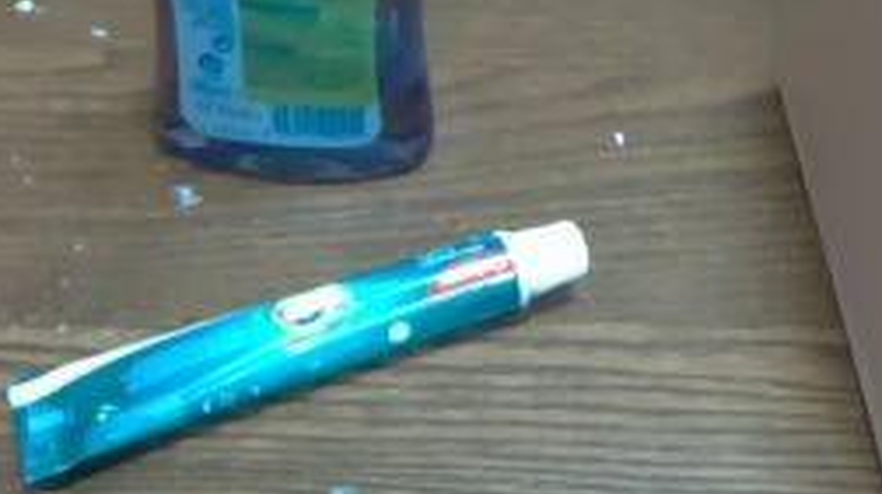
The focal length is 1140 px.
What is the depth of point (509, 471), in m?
0.278
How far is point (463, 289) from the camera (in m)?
0.295
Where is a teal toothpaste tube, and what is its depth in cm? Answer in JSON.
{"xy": [194, 376], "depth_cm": 27.0}
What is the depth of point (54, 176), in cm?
33.1
